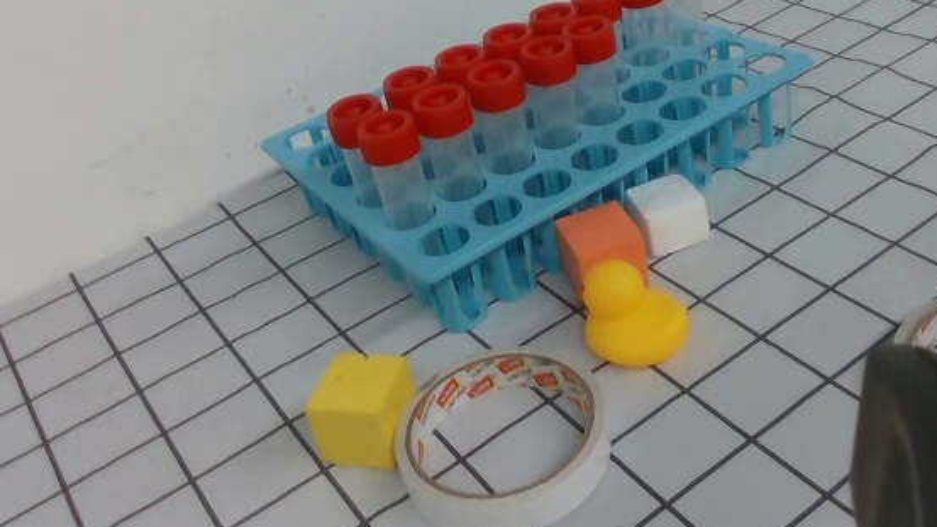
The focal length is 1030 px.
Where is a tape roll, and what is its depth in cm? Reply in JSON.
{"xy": [510, 514], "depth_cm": 39.5}
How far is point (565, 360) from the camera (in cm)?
45.8
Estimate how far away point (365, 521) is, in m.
0.417
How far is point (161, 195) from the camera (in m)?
0.629
